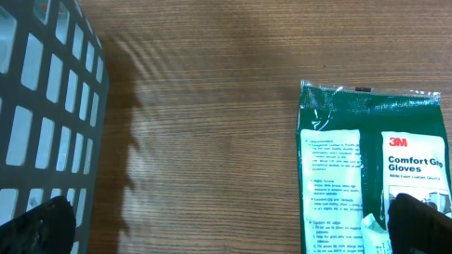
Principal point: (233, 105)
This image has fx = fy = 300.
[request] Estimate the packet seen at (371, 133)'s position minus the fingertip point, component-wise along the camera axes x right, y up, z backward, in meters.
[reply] (0.125, 0.009, -0.174)
